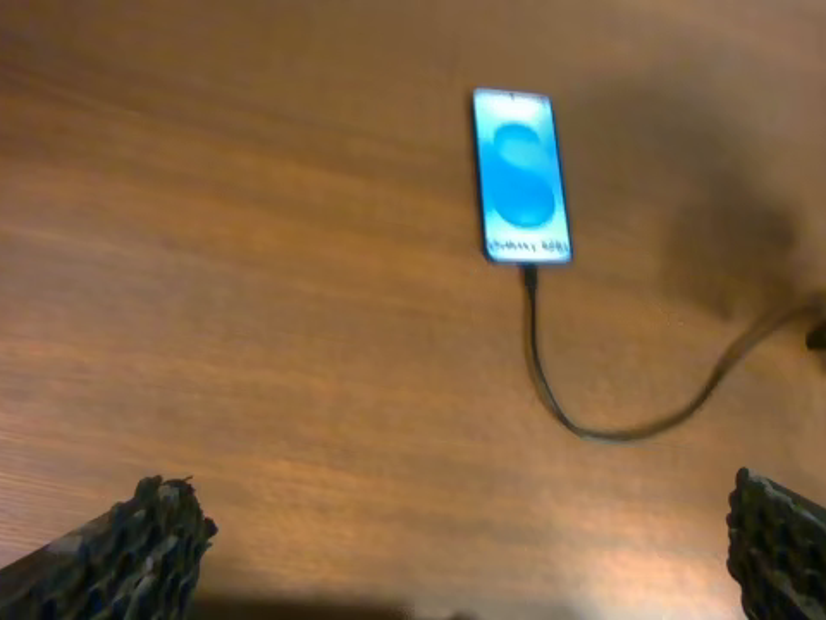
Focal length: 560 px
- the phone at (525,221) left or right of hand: right
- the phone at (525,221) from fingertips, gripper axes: right: 1.7 inches, down: 2.5 inches, forward: 14.7 inches
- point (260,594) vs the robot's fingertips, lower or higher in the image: lower
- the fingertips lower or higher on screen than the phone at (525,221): lower
